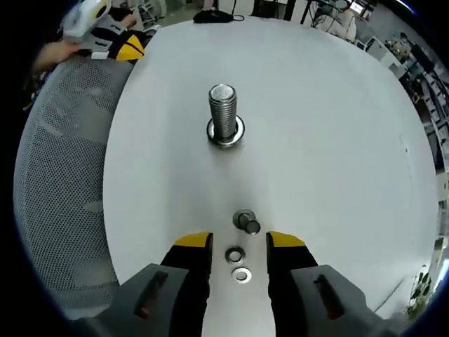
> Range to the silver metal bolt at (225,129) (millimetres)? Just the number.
122
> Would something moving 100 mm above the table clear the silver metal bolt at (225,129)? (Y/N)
Y
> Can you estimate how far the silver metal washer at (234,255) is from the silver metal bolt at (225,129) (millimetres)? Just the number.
114
